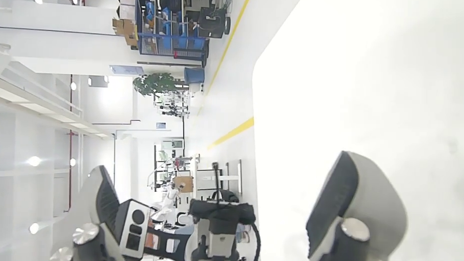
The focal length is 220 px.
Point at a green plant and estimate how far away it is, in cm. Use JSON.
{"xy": [157, 83], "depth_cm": 561.0}
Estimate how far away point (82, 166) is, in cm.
708.8
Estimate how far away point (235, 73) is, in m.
3.172
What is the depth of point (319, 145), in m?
0.362
